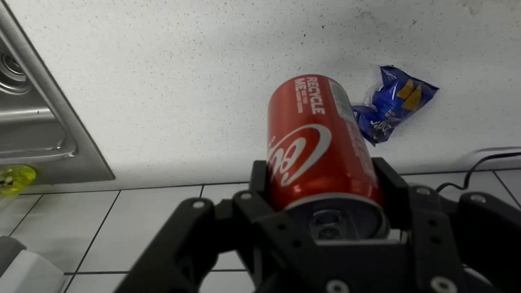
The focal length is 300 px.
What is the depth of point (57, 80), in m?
0.524
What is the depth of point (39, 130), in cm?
67.9
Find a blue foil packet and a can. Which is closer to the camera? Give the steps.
Blue foil packet: at (406, 92), depth ≈ 42.2 cm
Can: at (324, 187), depth ≈ 11.7 cm
Depths: 11.7 < 42.2
Closer: can
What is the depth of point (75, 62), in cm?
49.9
